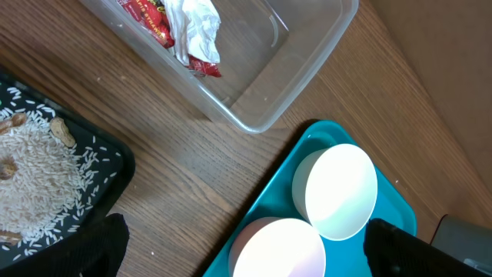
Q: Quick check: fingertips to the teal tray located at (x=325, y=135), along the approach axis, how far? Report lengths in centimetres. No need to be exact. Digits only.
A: 25
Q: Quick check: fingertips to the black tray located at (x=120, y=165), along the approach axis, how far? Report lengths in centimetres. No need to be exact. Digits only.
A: 13
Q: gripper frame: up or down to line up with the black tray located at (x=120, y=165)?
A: down
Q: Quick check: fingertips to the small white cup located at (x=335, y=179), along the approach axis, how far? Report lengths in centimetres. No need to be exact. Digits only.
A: 21
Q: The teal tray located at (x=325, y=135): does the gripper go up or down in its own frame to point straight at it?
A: down
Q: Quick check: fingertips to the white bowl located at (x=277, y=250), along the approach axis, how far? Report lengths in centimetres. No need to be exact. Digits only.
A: 14
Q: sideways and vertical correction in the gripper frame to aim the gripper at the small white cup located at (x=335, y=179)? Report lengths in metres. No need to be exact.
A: right by 0.12, then down by 0.13
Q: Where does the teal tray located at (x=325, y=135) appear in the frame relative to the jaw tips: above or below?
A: above
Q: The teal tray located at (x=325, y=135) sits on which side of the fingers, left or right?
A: right
